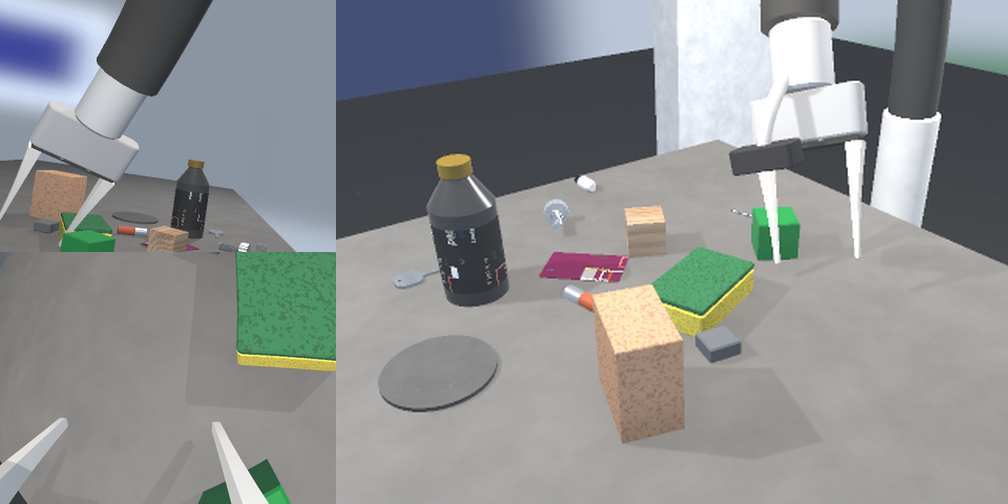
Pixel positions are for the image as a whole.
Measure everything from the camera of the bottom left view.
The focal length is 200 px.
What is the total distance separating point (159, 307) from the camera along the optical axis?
137mm

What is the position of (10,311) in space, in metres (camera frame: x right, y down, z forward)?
(-0.255, -0.105, 0.235)

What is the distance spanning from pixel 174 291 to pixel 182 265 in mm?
26

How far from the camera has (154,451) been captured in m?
0.124

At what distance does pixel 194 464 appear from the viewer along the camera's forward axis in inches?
4.47

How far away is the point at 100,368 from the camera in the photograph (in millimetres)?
147

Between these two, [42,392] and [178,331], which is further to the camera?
[42,392]

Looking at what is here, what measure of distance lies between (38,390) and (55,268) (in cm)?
15.7

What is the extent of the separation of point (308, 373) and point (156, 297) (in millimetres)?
116

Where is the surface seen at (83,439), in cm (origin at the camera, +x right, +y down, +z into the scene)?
(-6.9, 5.0, 14.5)

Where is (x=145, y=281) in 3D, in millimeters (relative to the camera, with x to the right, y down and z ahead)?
(-19, -77, 145)

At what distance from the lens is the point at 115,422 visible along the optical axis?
136 mm

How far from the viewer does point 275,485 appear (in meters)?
0.063

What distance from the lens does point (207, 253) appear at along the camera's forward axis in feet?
0.428

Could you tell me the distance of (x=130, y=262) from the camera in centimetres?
15.5

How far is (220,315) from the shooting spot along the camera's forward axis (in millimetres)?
121

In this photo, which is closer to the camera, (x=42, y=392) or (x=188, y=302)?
(x=188, y=302)

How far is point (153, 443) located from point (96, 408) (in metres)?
0.052

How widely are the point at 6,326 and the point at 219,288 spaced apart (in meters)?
0.308

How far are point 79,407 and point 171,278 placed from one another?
4.92 inches
